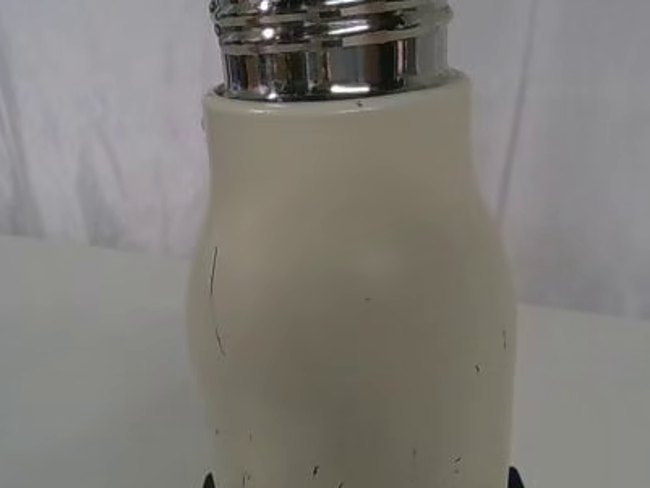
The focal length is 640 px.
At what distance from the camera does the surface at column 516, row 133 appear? 18.3 inches
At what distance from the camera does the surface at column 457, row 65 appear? 18.3 inches
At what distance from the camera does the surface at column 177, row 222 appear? 24.7 inches
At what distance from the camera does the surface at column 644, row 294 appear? 18.5 inches
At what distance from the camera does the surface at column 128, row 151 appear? 24.4 inches
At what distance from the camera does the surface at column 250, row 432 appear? 4.7 inches
